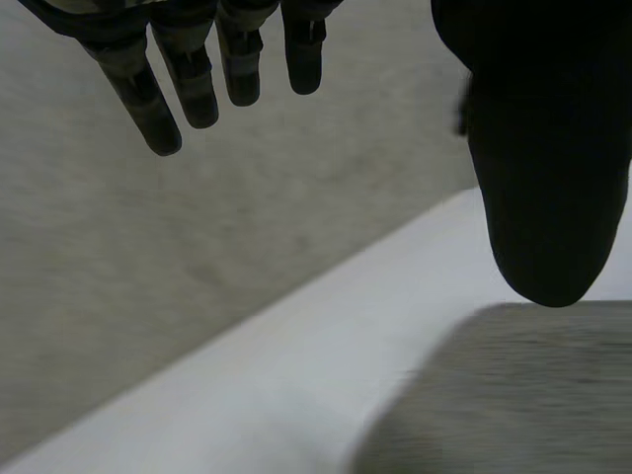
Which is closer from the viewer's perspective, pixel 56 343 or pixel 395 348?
pixel 395 348

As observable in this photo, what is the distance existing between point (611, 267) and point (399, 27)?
26.94 inches

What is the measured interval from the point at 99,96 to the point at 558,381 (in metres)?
0.64

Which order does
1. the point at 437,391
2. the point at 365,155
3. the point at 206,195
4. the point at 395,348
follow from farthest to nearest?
the point at 365,155 → the point at 206,195 → the point at 395,348 → the point at 437,391

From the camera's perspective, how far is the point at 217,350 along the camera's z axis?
58.2cm

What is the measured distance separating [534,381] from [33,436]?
2.003 ft

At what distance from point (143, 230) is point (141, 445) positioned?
305 mm

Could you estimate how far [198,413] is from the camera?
16.42 inches

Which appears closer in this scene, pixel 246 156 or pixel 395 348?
pixel 395 348

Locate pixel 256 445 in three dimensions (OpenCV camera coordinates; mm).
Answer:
(-51, 173, 324)

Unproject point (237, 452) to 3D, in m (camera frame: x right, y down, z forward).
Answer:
(-0.067, 0.180, 0.326)

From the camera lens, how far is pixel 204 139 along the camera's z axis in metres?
0.63

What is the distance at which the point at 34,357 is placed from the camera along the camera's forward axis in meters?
0.52

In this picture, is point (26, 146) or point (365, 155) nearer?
point (26, 146)

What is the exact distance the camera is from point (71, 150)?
0.54 m

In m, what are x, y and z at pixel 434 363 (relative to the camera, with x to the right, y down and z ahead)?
(0.101, 0.106, 0.332)

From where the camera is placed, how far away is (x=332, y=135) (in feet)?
2.46

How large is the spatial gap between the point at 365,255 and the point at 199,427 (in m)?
0.43

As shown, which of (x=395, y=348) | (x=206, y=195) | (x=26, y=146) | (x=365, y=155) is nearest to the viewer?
(x=395, y=348)

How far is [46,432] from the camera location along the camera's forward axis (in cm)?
52.3

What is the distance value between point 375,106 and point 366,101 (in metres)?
0.02

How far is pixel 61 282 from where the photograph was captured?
1.751 ft

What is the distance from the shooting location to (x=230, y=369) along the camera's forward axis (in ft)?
1.62
